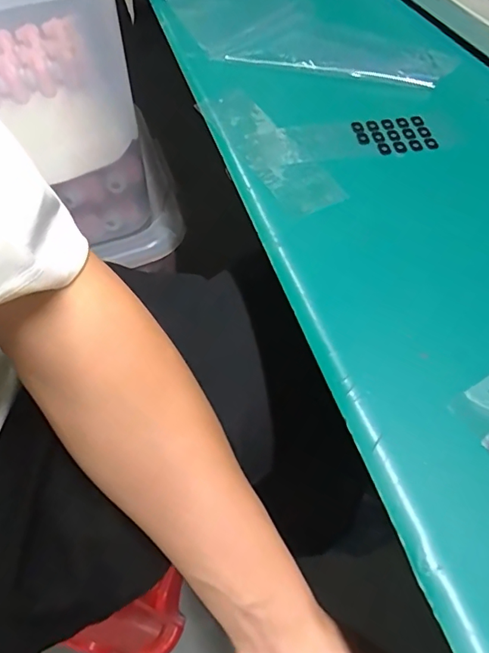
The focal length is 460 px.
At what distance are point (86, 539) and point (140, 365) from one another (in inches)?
5.01

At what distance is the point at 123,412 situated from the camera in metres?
0.256

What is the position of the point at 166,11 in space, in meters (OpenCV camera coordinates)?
(-0.078, -0.314, 0.445)

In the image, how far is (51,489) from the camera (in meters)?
0.303

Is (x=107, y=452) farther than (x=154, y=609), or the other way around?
(x=154, y=609)

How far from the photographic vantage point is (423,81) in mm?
333

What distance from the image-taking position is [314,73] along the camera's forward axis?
1.150 feet

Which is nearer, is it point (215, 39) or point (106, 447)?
point (106, 447)

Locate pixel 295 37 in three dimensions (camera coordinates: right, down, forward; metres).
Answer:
(0.045, -0.256, 0.395)

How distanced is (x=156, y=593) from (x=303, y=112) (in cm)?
68.0

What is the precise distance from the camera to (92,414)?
0.256 m

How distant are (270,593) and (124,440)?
0.405ft

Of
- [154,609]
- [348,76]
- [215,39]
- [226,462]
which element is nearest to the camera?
[226,462]

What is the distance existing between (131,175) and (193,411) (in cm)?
53.4

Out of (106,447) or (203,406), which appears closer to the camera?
(106,447)

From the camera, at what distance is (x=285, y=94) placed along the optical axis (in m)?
0.347

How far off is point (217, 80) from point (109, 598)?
384 millimetres

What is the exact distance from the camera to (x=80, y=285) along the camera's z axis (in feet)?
0.826

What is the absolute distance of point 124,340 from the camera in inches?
10.13

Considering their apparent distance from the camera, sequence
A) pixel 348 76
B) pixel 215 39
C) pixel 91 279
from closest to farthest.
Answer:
1. pixel 91 279
2. pixel 348 76
3. pixel 215 39

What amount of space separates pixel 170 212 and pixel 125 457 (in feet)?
1.948

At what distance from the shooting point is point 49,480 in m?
0.304

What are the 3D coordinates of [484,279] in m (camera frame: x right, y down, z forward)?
(0.202, -0.039, 0.381)
